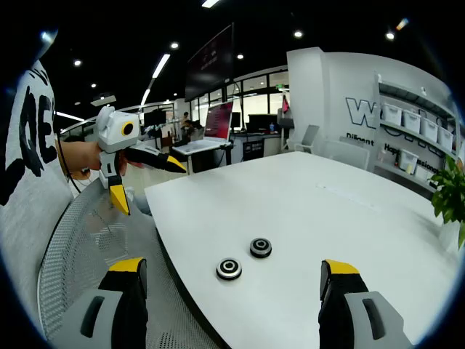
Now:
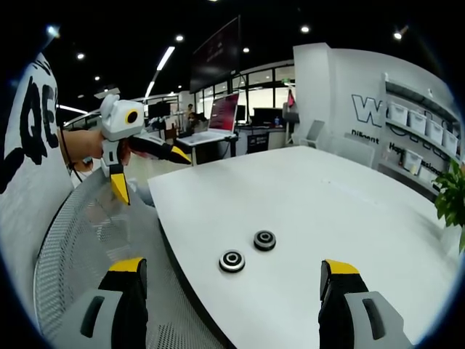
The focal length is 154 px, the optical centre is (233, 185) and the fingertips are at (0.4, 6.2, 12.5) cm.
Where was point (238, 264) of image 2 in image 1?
[235, 272]
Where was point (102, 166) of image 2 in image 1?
[100, 177]
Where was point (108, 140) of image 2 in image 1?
[105, 152]
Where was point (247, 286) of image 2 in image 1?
[244, 292]
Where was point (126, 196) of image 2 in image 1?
[126, 208]
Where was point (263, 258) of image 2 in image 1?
[259, 265]
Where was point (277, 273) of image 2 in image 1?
[273, 280]
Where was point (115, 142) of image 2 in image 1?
[112, 153]
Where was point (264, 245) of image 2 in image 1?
[260, 252]
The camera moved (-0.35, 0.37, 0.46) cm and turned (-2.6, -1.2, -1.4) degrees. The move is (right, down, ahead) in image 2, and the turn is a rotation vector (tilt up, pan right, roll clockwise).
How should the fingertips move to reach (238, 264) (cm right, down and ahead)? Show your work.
In image 1: (235, 272)
Lens distortion: too large to triangulate
Estimated depth ≈ 22.5 cm
Right of the camera ≈ 0.8 cm
Down from the camera ≈ 12.8 cm
From the fingertips = (right, down, depth) - fingertips = (0.8, 12.8, 22.5) - (0.4, 6.2, 12.5) = (0.4, 6.6, 10.0) cm
Would closing now pinch that exact spot? no
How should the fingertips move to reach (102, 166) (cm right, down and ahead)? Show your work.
In image 1: (100, 177)
Lens distortion: too large to triangulate
Estimated depth ≈ 17.5 cm
Right of the camera ≈ -20.6 cm
Down from the camera ≈ -3.0 cm
From the fingertips = (right, down, depth) - fingertips = (-20.6, -3.0, 17.5) - (0.4, 6.2, 12.5) = (-21.0, -9.2, 5.0) cm
Would closing now pinch that exact spot? no
